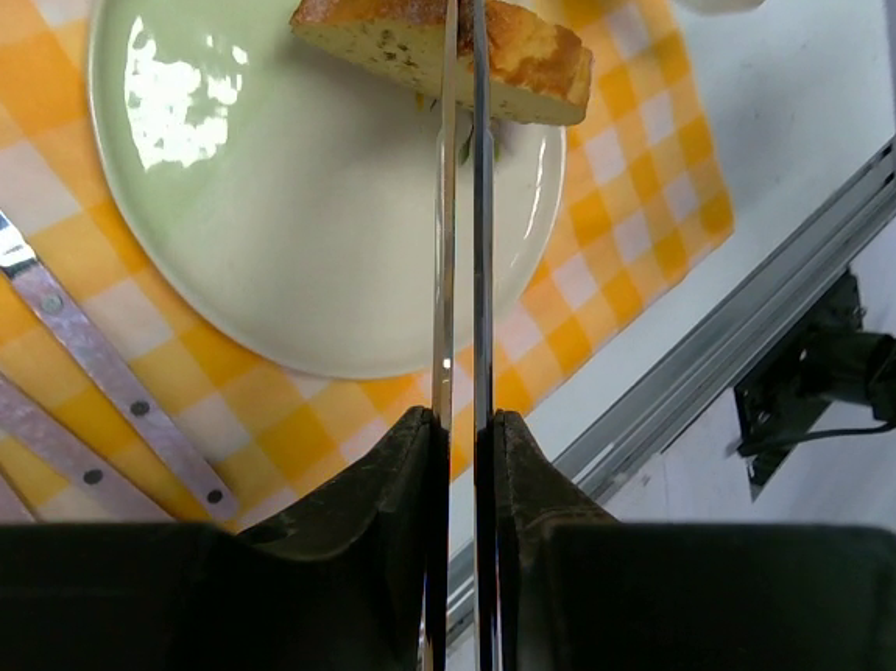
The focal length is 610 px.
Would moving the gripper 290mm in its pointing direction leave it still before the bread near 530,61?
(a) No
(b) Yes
(a)
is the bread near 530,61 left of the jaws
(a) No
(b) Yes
(a)
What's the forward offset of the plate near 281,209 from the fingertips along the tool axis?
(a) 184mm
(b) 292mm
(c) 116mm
(c)
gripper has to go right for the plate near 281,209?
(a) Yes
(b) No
(b)
